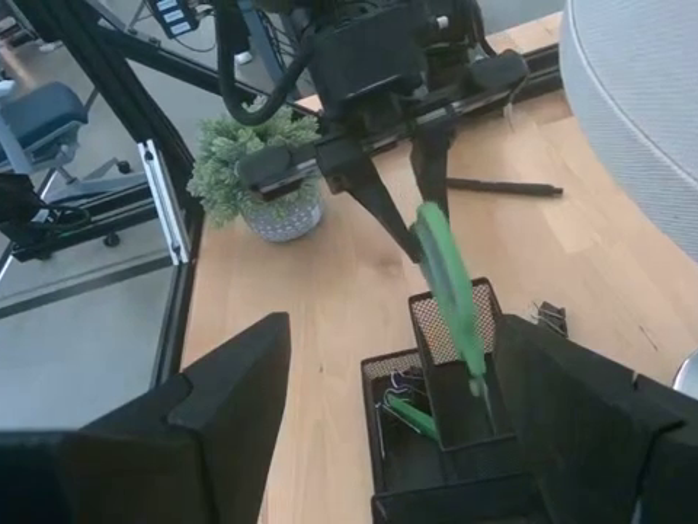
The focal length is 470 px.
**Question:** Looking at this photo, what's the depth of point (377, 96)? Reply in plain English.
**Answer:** Depth: 0.258m.

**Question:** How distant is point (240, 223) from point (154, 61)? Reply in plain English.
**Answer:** 0.200m or so.

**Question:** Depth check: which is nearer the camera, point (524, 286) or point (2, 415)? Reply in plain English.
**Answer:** Point (524, 286) is closer to the camera.

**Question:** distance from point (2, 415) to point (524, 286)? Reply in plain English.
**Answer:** Estimated: 1.903m.

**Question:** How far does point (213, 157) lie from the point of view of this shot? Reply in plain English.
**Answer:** 0.469m, roughly.

